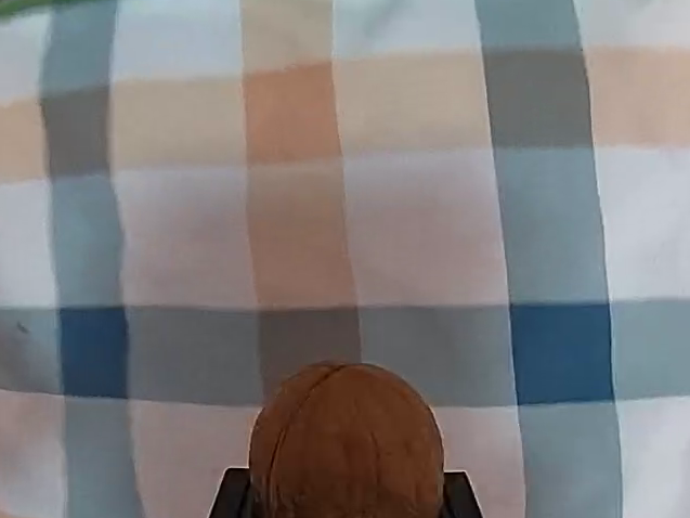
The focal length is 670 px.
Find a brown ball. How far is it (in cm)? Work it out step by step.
Pixel: (346, 445)
Edge pixels: (252, 478), (442, 478)
Size in the image = 442 - 252 = 190 px
Physical size ≈ 3.3 cm
Distance from the camera = focal length · physical size / size in the image = 670 · 3.3 / 190 = 11.6 cm
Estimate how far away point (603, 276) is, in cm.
17.4
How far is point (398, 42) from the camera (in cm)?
18.4
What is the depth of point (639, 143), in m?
0.172
